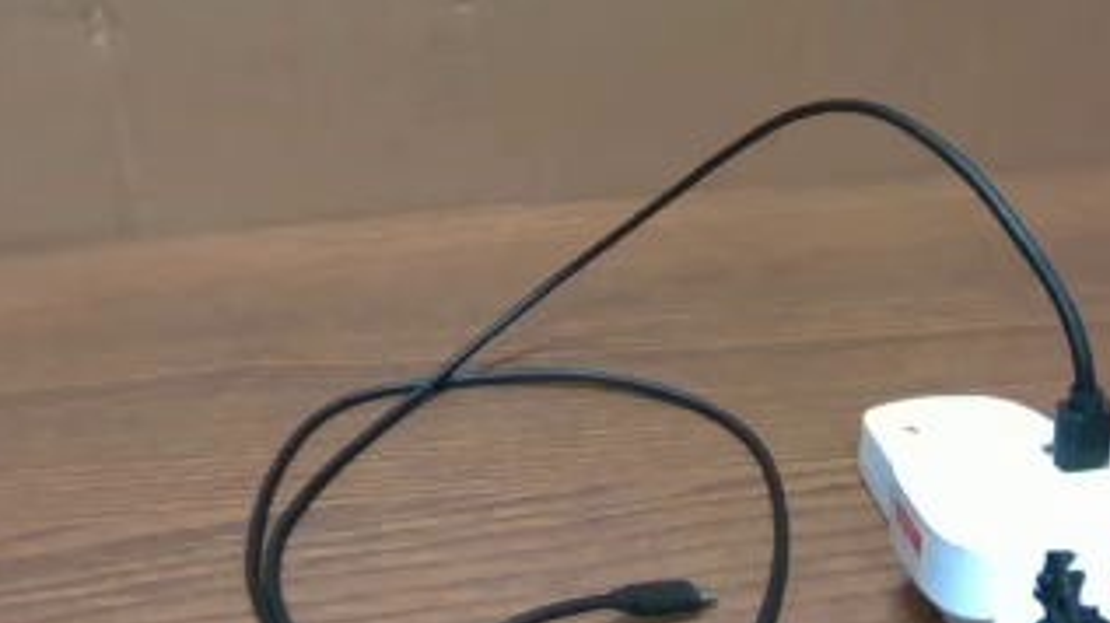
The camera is 25.7 cm above the tabletop.
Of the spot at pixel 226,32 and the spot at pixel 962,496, the spot at pixel 226,32 is higher.
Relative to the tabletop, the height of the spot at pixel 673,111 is 4.6 cm.
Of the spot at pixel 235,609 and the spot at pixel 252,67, the spot at pixel 252,67 is higher.
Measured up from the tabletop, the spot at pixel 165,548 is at 0.0 cm.
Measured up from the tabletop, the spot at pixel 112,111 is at 7.2 cm.
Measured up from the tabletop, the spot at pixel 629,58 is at 7.8 cm.
